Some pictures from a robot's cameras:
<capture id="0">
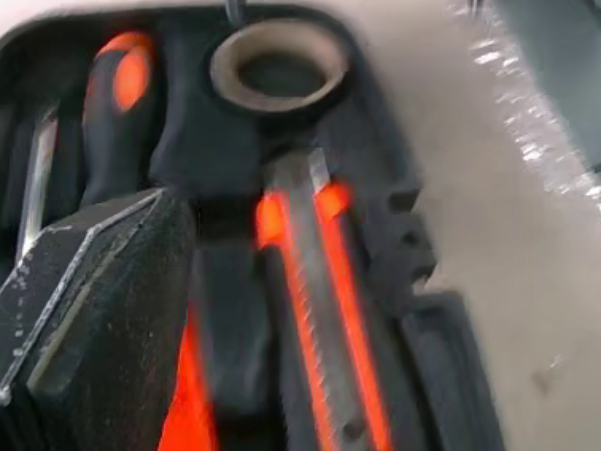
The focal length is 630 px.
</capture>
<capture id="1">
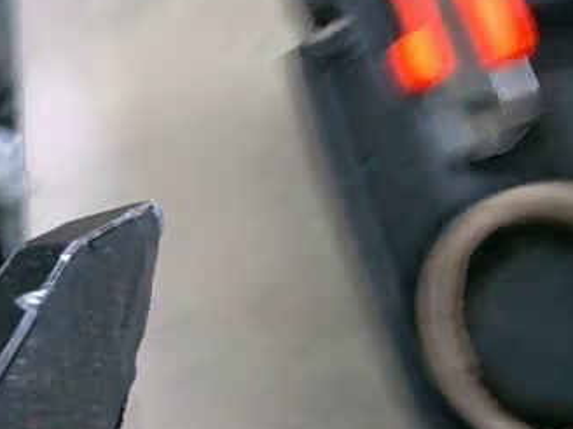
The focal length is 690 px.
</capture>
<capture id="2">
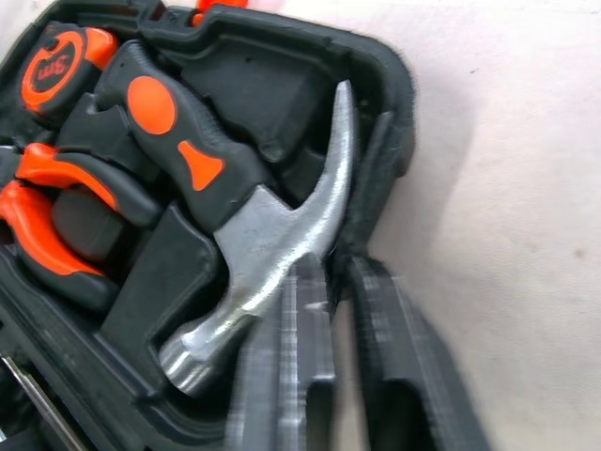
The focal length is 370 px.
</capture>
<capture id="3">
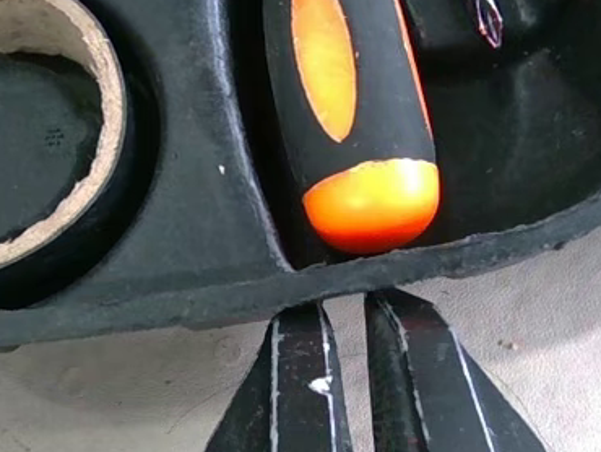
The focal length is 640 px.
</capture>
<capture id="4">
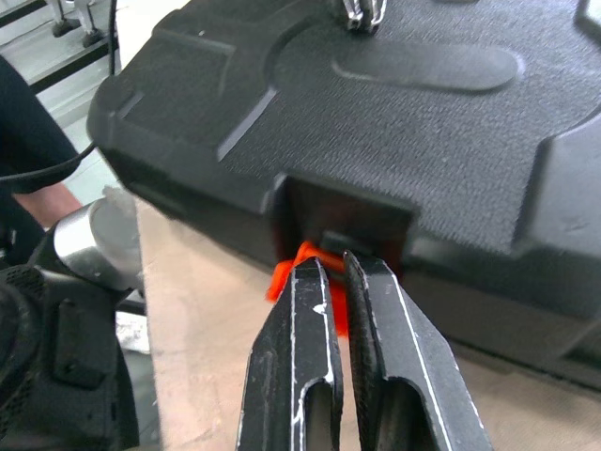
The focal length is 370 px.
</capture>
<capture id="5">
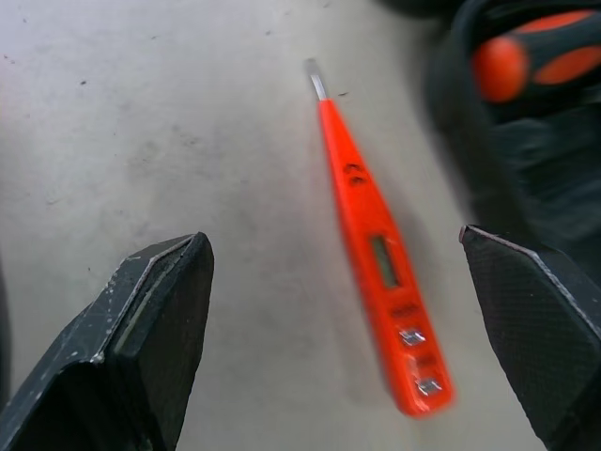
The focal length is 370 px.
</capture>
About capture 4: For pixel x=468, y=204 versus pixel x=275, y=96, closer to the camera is pixel x=468, y=204.
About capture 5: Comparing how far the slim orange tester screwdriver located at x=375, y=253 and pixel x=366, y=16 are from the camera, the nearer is the slim orange tester screwdriver located at x=375, y=253.
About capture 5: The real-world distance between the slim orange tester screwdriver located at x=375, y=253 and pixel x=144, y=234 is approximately 2.9 inches.
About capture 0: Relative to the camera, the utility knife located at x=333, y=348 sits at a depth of 6.5 inches.
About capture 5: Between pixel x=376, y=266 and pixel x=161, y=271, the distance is 2.8 inches.
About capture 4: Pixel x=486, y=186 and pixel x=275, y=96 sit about 2.8 inches from each other.
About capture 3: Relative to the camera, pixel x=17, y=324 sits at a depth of 3.4 inches.
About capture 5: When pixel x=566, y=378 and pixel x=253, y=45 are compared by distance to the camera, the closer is pixel x=566, y=378.
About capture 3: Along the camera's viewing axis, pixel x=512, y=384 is 4.4 inches out.
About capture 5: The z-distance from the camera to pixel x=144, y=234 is 4.5 inches.
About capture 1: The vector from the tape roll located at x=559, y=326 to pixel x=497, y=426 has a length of 0.9 inches.
